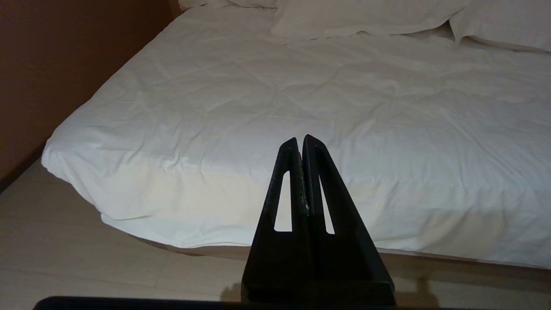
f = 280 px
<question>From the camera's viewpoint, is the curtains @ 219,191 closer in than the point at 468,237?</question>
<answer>Not in frame.</answer>
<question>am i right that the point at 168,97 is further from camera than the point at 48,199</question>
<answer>Nope.</answer>
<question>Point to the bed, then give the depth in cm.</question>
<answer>301,86, 73.9 centimetres</answer>
